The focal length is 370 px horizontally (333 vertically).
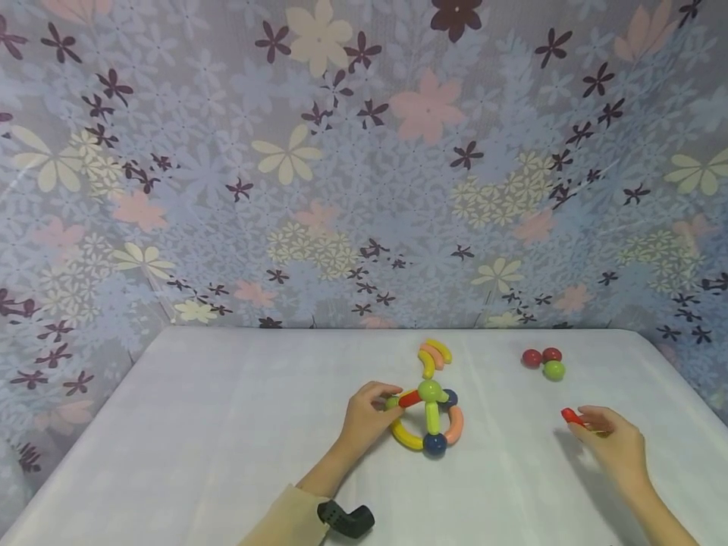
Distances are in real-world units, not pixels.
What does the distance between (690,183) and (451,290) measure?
421mm

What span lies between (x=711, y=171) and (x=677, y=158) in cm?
5.0

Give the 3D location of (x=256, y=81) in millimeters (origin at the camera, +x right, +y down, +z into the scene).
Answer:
(-126, -252, 444)

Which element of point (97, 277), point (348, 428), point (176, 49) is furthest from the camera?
point (97, 277)

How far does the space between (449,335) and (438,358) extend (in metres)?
0.095

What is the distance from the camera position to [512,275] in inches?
26.03

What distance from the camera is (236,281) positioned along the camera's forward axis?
0.696 m

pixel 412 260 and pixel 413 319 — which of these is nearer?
pixel 412 260

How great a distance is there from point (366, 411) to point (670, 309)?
60.1 centimetres

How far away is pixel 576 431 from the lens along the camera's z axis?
49.2 cm

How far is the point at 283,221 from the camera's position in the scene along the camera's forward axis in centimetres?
58.4

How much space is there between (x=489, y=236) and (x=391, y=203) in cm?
18.1

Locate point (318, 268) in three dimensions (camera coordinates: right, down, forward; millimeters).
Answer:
(-79, -9, 652)

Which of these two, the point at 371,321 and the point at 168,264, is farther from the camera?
the point at 371,321

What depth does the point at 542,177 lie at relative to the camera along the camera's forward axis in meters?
0.523

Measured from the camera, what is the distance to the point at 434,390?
1.717ft

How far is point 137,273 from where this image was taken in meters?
0.692

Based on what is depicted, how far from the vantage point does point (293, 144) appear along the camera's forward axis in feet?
1.621

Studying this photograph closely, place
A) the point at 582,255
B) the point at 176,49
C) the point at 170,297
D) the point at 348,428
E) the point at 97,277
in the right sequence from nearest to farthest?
the point at 176,49
the point at 348,428
the point at 97,277
the point at 582,255
the point at 170,297

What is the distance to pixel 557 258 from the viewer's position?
0.638m

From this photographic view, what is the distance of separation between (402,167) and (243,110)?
0.215 metres

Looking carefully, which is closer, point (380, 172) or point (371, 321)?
point (380, 172)

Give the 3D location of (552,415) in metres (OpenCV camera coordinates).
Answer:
(0.306, 0.255, 0.574)
